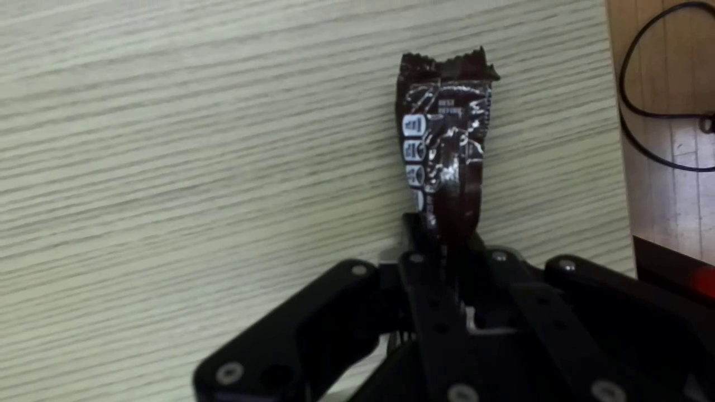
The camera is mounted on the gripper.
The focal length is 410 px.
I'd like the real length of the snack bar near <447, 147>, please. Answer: 6.2 centimeters
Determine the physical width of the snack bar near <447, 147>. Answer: 2.9 centimeters
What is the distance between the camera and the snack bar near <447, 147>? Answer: 14.1 centimeters
